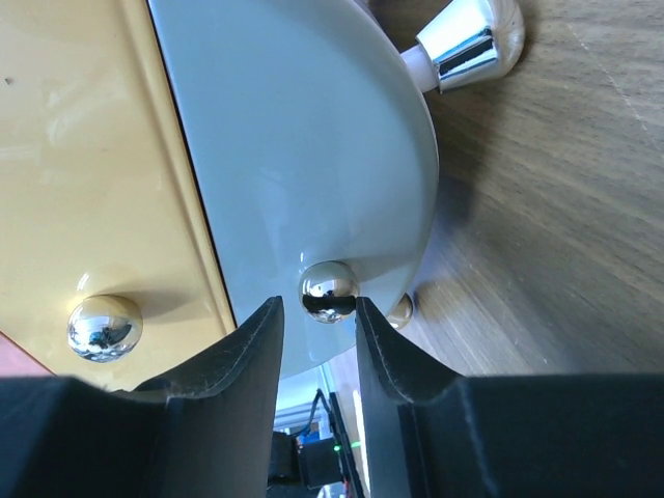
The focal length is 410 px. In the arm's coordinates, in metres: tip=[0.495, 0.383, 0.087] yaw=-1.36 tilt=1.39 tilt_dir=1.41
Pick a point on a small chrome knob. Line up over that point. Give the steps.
Small chrome knob: at (105, 329)
Going straight down, the gripper lands at: (318, 305)
Offset right in the image ≈ 0.001 m
Offset up in the image ≈ 0.002 m
Image right, in the arm's axes = (cos(yaw), sin(yaw)) = (cos(-1.36), sin(-1.36)) = (0.209, -0.978)
Image up, in the arm's axes = (-sin(yaw), cos(yaw)) = (0.978, 0.209)
Move = offset right × image right + offset up × image up = 0.001 × (0.209, -0.978) + 0.002 × (0.978, 0.209) = (0.002, -0.001) m
Target = tip + move = (0.495, 0.383) + (0.002, -0.001) = (0.497, 0.382) m
Length of the move = √(0.002² + (-0.001)²) = 0.002 m
Lined up to begin with (within 0.02 m)? 0.002 < 0.02, so yes
